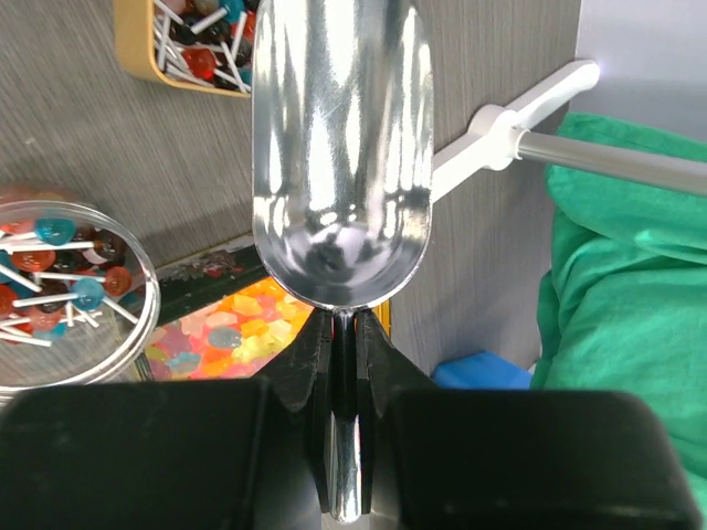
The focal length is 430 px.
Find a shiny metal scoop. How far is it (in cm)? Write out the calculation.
Location: (343, 69)
Edge pixels: (253, 154), (432, 154)
Size in the image = 432 - 253 = 179 px
True size ≈ 5.4 cm
Distance from the camera = focal length × true size / size in the image = 430 × 5.4 / 179 = 13.0 cm
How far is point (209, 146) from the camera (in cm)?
24.8
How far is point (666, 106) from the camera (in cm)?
45.4
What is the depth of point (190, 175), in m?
0.246
